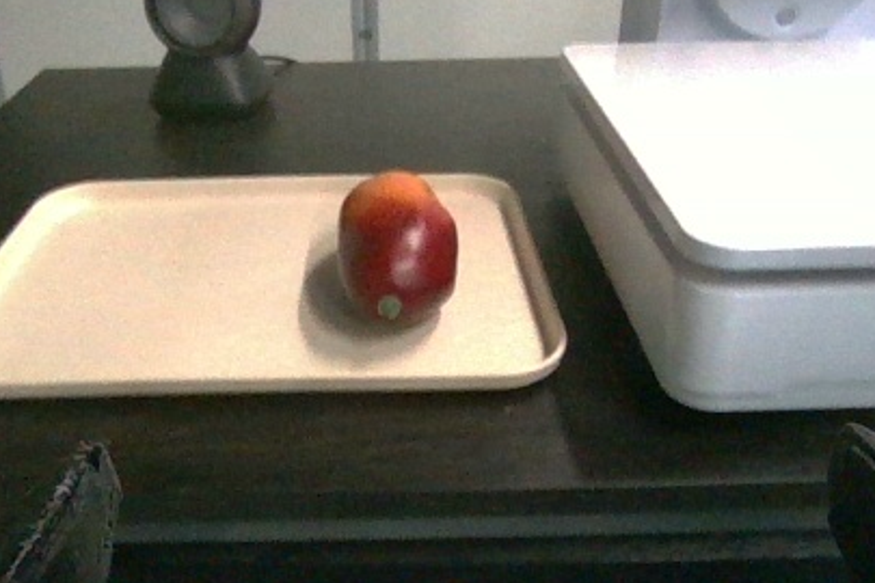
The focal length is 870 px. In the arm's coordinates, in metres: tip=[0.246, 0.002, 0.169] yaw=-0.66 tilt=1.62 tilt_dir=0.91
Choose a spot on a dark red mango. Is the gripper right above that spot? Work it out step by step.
Dark red mango: at (396, 245)
Spot straight below the gripper: below the image
Offset right in the image ≈ -0.007 m
Offset up in the image ≈ 0.290 m
Image right, in the arm's axes = (cos(yaw), sin(yaw)) = (cos(-0.66), sin(-0.66)) = (0.790, -0.613)
Image up, in the arm's axes = (-sin(yaw), cos(yaw)) = (0.613, 0.790)
Move = offset right · image right + offset up · image up = -0.007 · (0.790, -0.613) + 0.290 · (0.613, 0.790) = (0.172, 0.233) m
New position = tip + move = (0.246, 0.002) + (0.172, 0.233) = (0.418, 0.235) m
Length of the move = √(0.172² + 0.233²) = 0.290 m
Lined up (within 0.02 m)? 0.290 ≥ 0.02, so no
